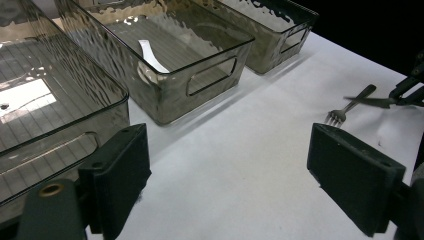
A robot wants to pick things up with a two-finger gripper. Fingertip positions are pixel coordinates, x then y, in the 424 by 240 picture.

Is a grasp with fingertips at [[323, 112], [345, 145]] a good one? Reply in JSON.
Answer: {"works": false, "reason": "slips"}

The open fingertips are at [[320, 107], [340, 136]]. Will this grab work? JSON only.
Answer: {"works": false, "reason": "slips"}

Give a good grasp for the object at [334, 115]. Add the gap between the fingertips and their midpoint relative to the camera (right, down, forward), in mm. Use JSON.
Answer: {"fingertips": [[316, 108], [355, 126]], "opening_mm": 61, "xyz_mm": [184, -4, 320]}

